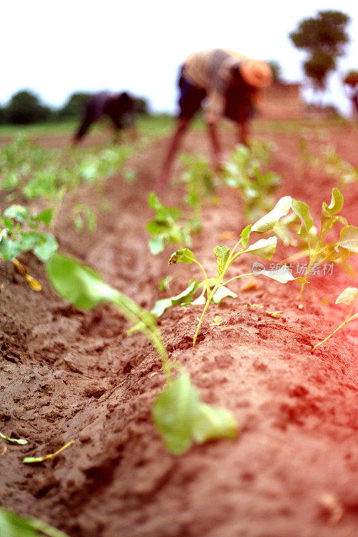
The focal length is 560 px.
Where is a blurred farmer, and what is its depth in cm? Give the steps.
Location: (217, 96)
Endpoints: (160, 180), (244, 57)
Size in the image = sqrt((244 - 160)^2 + (180 - 57)^2) = 149 px
Actual size: about 125.0 cm
Depth = focal length * actual size / size in the image = 560 * 125.0 / 149 = 469.8 cm
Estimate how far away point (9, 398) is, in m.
2.403
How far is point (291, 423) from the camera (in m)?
2.005
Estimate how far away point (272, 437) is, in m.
1.972
